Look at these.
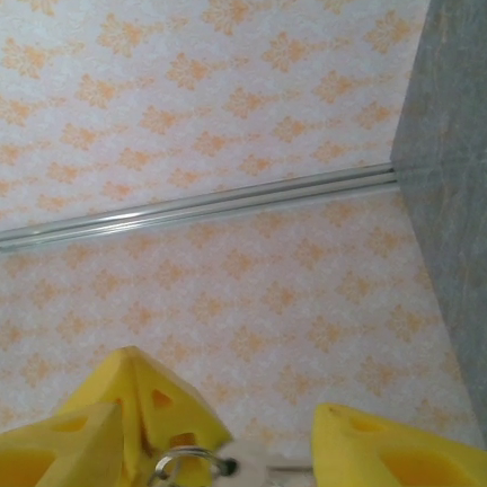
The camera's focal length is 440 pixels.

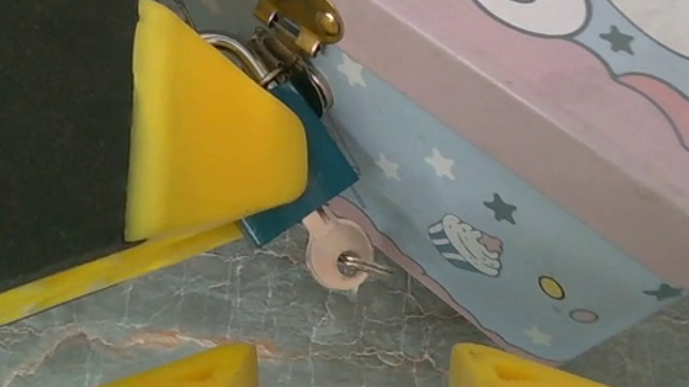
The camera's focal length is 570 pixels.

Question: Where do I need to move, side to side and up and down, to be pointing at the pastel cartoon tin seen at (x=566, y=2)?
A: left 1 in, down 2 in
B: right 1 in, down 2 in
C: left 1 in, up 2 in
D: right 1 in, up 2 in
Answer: D

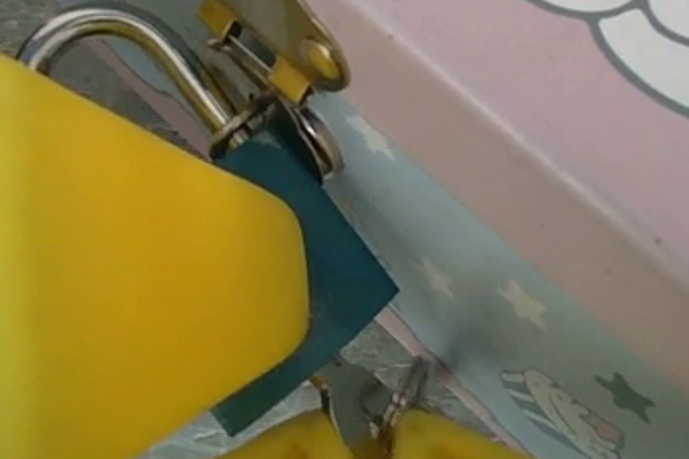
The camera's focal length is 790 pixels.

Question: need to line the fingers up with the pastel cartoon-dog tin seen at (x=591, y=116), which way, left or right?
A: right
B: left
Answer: A

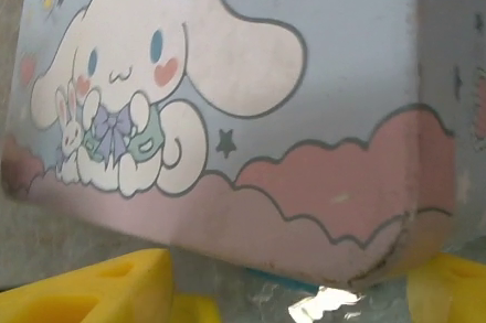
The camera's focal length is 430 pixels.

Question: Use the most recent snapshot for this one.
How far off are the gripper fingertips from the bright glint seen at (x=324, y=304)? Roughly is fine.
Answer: 3 in.

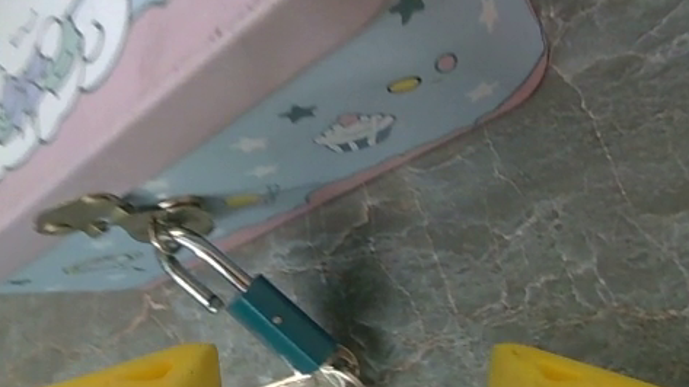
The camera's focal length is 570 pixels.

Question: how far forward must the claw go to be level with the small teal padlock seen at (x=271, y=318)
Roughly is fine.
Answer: 1 in.

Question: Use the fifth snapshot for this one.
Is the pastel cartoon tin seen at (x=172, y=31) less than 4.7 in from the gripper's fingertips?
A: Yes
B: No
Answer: A

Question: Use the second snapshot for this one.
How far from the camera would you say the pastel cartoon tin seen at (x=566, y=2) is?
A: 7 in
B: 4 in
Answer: B

